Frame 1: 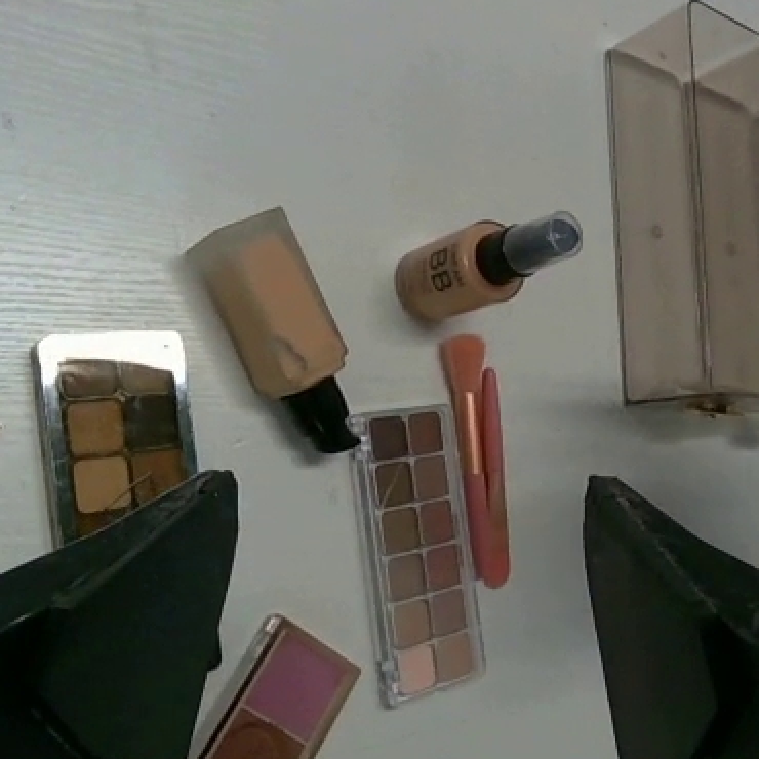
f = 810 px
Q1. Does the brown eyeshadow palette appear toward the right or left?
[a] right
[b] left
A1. b

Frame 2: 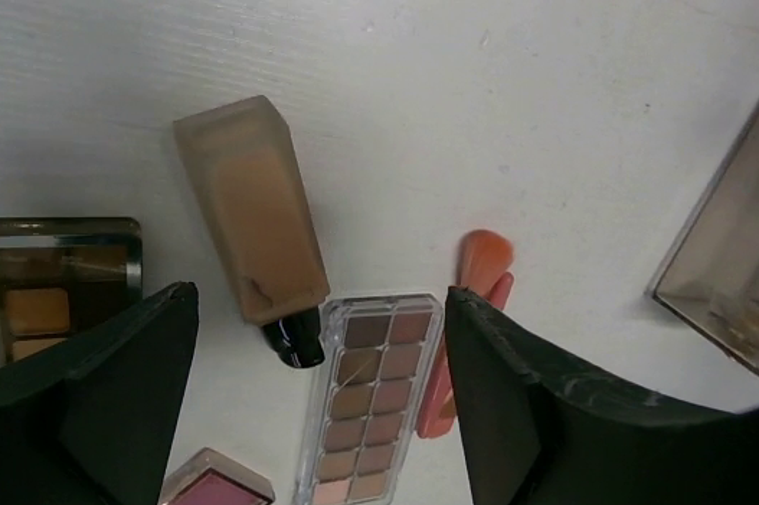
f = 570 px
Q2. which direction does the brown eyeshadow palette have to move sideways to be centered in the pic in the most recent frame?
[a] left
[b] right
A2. b

